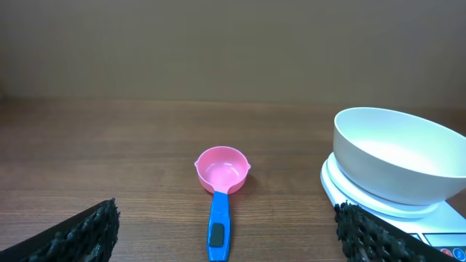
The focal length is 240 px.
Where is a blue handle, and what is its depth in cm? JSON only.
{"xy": [219, 219], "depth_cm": 27.4}
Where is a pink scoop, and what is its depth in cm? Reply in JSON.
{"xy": [222, 164], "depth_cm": 36.9}
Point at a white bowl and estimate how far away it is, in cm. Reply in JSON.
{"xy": [400, 153], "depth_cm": 35.7}
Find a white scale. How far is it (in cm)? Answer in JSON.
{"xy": [432, 222], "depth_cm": 28.2}
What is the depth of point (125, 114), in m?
0.531
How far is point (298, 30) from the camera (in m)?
0.545
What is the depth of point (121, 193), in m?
0.326
